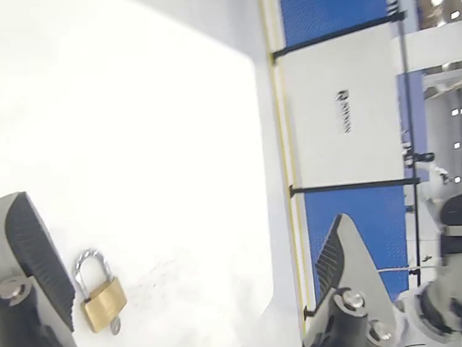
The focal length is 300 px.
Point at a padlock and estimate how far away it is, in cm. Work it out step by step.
Position in the image: (101, 305)
Opposite edges: (82, 300), (120, 283)
Apparent size = sqrt((120 - 82)^2 + (300 - 283)^2) = 42 px
True size ≈ 4.0 cm
Depth = focal length * true size / apparent size = 300 * 4.0 / 42 = 28.6 cm
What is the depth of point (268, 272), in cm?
74.2
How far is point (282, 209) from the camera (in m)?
3.212
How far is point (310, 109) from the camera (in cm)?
295.9
